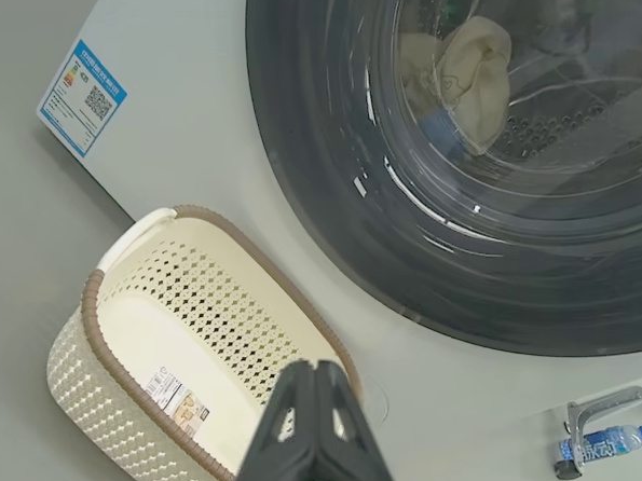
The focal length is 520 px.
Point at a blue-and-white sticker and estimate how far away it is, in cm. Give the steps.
Location: (84, 98)
Edge pixels: (56, 81), (109, 119)
Apparent size = √((109 - 56)² + (119 - 81)²) = 65 px
Actual size ≈ 6.9 cm
Depth = focal length × actual size / apparent size = 520 × 6.9 / 65 = 55.2 cm
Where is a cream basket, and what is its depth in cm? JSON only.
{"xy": [190, 325], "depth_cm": 60.6}
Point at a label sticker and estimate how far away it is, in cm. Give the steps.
Location: (186, 402)
Edge pixels: (153, 376), (201, 424)
Apparent size = √((201 - 153)² + (424 - 376)²) = 68 px
Actual size ≈ 7.3 cm
Depth = focal length × actual size / apparent size = 520 × 7.3 / 68 = 55.8 cm
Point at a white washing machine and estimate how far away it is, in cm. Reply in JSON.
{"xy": [602, 152], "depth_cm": 44.4}
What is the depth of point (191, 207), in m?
0.503
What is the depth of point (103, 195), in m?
0.619
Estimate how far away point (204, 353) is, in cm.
61.2
